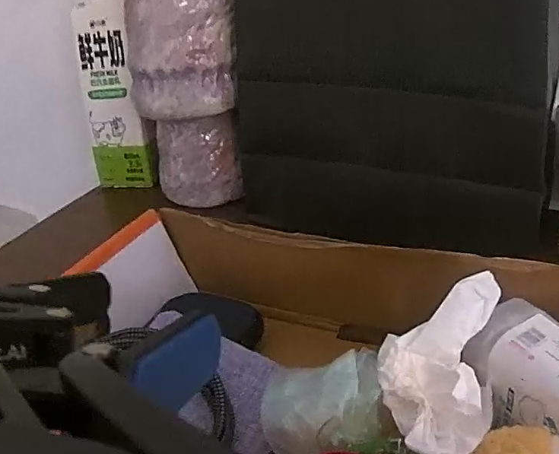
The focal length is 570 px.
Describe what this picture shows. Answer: An open cardboard box holding a crumpled white tissue, a black cable and other items sits in front of a milk carton, a wrapped purple object and a large dark panel, with black and blue gripper parts at the lower left.
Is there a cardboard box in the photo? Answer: Yes, there is one.
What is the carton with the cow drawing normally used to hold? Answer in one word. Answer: Milk
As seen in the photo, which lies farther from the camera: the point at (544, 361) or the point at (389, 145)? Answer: The point at (389, 145)
